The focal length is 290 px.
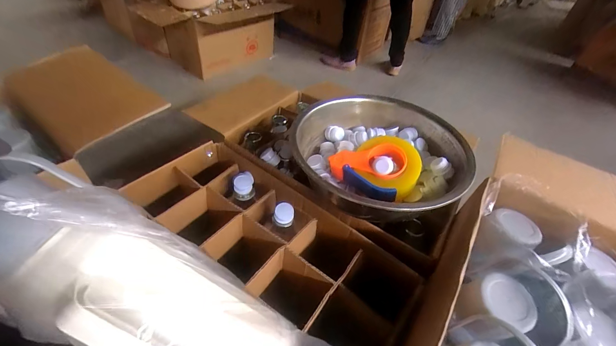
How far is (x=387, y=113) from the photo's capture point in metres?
0.77

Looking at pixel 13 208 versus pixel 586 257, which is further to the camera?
pixel 586 257

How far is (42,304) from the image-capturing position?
0.874ft

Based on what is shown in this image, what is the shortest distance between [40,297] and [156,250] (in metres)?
0.10

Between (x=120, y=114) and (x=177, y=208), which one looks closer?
(x=177, y=208)

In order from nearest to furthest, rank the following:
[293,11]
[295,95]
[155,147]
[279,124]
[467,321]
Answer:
[467,321], [279,124], [295,95], [155,147], [293,11]

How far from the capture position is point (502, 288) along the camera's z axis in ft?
1.50

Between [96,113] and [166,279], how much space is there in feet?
3.32

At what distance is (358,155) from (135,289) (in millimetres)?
432

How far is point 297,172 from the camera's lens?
2.327 ft

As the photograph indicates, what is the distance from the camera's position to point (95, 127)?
107.5cm

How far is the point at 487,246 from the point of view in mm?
549

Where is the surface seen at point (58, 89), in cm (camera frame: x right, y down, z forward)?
(-88.5, -29.9, 101.4)

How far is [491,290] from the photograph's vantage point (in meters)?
0.45

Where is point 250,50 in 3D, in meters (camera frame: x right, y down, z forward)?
(-0.378, -0.803, 1.864)

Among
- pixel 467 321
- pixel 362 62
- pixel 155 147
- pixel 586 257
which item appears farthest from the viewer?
pixel 362 62

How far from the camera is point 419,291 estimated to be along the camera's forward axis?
503mm

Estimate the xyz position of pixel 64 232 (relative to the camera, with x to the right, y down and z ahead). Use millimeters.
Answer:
(-238, 58, 279)

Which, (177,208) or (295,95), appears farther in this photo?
(295,95)

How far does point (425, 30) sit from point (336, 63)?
2.757ft

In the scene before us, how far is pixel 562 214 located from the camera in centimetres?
55.1

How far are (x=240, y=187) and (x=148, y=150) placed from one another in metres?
0.90

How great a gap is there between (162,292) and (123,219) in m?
0.09
